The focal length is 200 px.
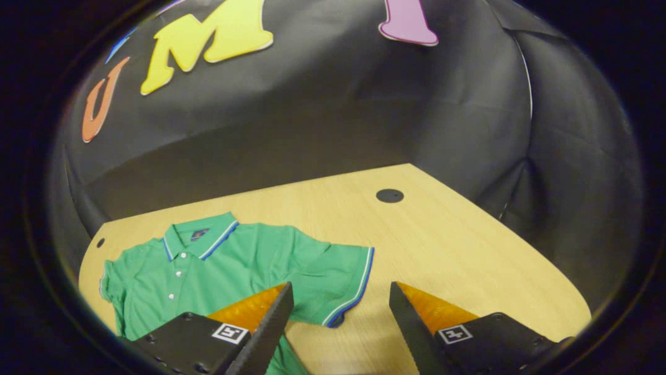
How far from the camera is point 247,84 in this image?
303 millimetres

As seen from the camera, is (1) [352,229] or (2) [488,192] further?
(2) [488,192]

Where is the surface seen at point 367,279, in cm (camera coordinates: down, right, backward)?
(11.3, 3.6, -19.3)

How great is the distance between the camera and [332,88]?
13.23 inches

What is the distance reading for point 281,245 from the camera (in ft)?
0.897

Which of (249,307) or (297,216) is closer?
(249,307)

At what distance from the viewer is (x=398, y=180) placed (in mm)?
426

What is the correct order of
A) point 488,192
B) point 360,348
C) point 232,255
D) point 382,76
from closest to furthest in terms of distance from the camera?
point 360,348 → point 232,255 → point 382,76 → point 488,192

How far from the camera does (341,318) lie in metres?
0.154

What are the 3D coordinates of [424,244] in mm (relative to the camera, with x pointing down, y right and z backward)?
(91, 129, -249)

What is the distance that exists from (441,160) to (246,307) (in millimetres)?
517

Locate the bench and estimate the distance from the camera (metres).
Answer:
(441,243), 0.245 metres

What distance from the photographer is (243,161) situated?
39.5 centimetres

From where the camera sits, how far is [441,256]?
22.4 cm

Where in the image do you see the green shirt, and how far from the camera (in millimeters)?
(218, 268), 216 millimeters

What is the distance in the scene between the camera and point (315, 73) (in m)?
0.312

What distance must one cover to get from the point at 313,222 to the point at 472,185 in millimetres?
441

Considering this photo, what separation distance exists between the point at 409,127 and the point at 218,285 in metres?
0.492

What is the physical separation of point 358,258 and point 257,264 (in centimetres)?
13.5
